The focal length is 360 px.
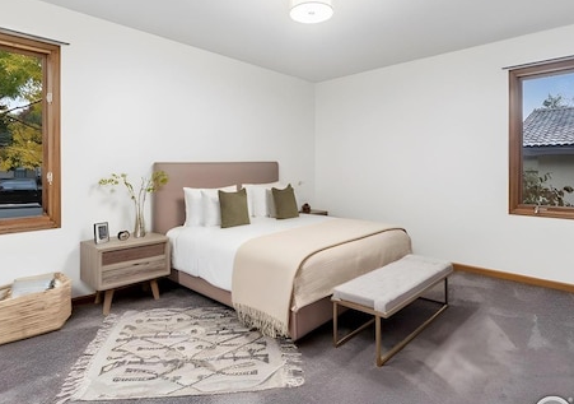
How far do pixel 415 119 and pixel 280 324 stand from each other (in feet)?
10.7

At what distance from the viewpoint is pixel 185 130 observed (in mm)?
4031

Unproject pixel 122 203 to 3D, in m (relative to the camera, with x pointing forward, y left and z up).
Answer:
(3.52, 1.62, -0.01)

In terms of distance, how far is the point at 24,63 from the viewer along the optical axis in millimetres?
2969

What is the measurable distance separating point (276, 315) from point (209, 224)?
148cm

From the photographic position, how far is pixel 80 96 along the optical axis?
3175 mm

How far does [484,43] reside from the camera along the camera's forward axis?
3917 millimetres

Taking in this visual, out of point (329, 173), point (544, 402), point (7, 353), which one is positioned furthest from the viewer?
point (329, 173)

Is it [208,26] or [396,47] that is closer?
[208,26]

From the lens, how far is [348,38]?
3.69 metres

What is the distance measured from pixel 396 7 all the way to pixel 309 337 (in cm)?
272

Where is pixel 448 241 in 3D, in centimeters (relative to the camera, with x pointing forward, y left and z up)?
(438, -194, -47)

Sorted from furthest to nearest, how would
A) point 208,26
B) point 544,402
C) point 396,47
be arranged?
point 396,47 → point 208,26 → point 544,402

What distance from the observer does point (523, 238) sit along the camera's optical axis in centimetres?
384

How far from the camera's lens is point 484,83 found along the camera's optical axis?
397 cm

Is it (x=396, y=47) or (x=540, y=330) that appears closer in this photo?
(x=540, y=330)

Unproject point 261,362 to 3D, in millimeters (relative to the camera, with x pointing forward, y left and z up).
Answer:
(2302, 163, -1004)

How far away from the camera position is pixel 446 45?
3.92m

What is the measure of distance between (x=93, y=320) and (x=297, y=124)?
369 cm

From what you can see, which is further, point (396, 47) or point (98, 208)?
point (396, 47)

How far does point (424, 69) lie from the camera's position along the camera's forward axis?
14.5 ft

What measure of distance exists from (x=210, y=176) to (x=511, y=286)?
134 inches

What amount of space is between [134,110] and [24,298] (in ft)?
6.33
